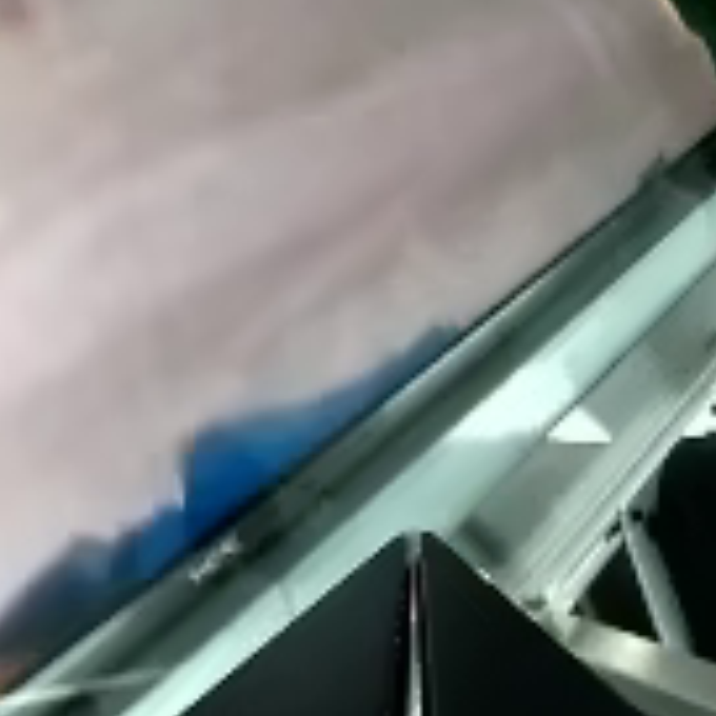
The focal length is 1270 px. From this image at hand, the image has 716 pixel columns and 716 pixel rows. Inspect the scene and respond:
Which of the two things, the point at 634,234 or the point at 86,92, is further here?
the point at 634,234

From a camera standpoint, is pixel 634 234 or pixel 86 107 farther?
pixel 634 234

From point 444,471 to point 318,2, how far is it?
0.221 metres

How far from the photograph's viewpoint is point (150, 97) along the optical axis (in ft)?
1.609

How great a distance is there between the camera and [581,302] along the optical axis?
70.9cm

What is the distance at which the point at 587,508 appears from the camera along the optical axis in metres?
0.671

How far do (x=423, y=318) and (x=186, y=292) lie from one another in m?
0.150

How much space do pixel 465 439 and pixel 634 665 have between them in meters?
0.139

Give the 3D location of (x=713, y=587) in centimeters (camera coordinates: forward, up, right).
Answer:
(69.2, -12.7, 19.7)

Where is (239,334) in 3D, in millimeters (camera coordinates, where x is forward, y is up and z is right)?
(514, 10, -48)

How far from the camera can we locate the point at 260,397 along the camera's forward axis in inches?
20.46

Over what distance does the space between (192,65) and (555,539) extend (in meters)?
0.302

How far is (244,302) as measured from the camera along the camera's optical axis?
518mm

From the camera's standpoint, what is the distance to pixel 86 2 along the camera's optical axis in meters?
0.471

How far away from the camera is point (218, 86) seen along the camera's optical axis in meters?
0.518

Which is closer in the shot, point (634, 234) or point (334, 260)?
point (334, 260)

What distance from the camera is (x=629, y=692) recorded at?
516 millimetres

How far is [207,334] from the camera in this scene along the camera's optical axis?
19.73 inches

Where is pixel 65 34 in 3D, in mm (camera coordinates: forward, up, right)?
(463, 117, -105)

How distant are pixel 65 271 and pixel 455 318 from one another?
0.761 feet

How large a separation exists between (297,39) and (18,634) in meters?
0.281
